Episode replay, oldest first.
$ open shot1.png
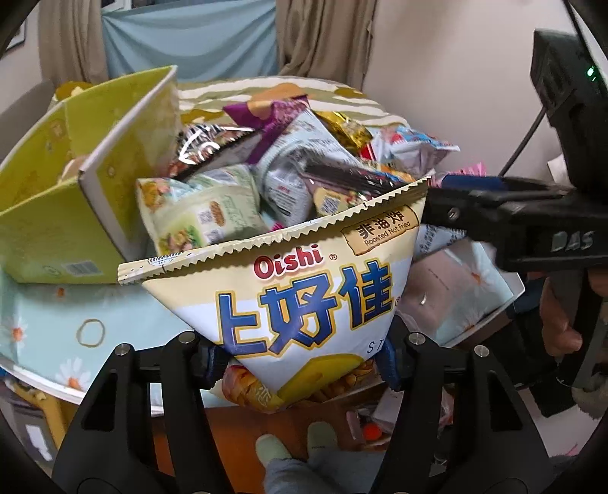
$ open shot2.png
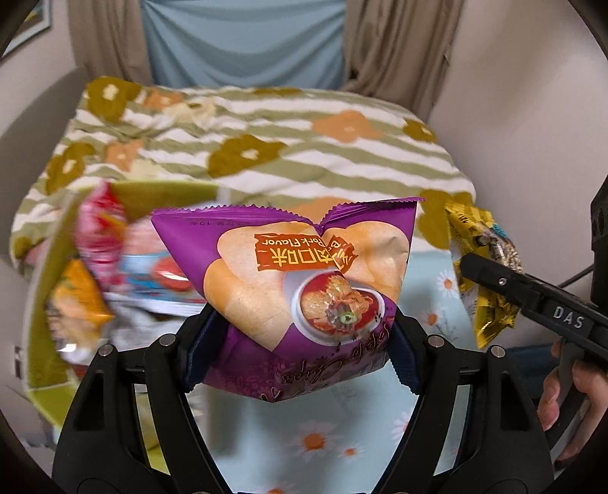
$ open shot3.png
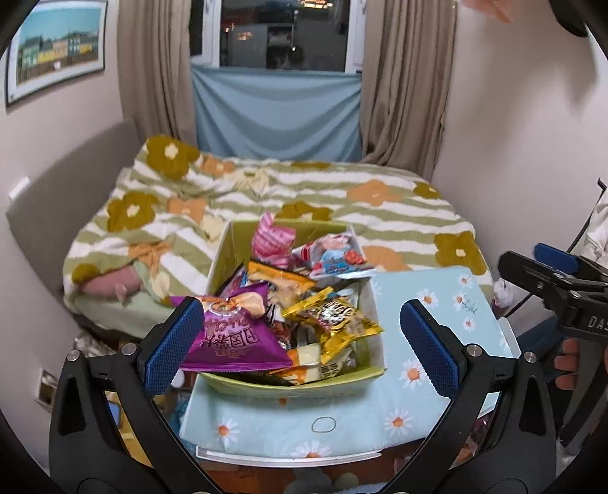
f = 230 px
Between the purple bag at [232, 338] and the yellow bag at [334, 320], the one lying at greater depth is the yellow bag.
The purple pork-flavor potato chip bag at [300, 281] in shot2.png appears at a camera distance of 7.1cm.
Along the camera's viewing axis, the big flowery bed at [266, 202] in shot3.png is 106.7cm out.
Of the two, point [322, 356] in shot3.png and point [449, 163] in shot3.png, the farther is point [449, 163] in shot3.png.
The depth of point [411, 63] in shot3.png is 102.4cm.
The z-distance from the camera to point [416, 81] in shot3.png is 114.2cm.
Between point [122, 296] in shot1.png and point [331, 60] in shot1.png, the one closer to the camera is point [122, 296] in shot1.png.
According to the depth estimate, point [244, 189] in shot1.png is 17.4cm from the camera.
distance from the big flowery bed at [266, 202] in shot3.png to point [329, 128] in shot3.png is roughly 83.8cm
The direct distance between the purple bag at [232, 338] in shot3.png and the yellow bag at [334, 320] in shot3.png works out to 11.9cm.
